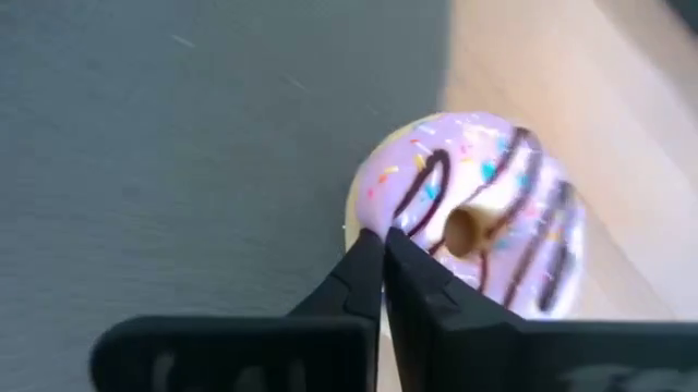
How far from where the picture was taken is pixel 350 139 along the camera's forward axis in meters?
0.139

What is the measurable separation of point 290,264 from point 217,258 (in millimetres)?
26

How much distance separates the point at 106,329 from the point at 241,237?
0.175 feet

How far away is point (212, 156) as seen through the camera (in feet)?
0.432

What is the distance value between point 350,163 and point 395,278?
6.0cm

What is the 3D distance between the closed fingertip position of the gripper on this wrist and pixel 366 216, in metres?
0.013

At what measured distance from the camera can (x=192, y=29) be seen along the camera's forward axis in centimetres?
13.8

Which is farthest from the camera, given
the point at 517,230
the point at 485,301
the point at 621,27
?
the point at 621,27

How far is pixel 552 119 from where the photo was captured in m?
0.154

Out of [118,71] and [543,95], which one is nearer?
[118,71]

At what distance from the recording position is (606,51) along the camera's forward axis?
162 millimetres

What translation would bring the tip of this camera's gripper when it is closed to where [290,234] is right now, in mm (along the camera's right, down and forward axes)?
(-32, -4, 22)

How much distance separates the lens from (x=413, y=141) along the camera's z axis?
0.376 feet

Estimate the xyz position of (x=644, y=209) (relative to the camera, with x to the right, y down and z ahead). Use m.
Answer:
(0.128, 0.006, 0.152)

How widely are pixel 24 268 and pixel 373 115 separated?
13.4cm

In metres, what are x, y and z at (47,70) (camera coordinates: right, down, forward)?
(-0.110, -0.046, 0.129)

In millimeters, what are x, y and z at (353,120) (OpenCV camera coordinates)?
(2, -30, 140)

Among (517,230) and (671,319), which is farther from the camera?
(671,319)

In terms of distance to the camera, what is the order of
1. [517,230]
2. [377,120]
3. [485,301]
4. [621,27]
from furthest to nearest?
[621,27]
[377,120]
[517,230]
[485,301]

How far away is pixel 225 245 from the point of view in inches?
5.02

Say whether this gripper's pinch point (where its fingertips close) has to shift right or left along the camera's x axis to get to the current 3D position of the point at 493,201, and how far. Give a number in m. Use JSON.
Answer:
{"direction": "right", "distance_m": 0.037}

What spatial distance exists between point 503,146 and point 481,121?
0.43 inches

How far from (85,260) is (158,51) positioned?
3.18 inches

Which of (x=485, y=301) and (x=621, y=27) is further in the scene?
(x=621, y=27)

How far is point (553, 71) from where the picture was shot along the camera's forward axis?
157 mm

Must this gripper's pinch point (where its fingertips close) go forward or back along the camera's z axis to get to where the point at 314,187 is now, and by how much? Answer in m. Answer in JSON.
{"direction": "forward", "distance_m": 0.025}

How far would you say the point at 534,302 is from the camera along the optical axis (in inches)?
4.32
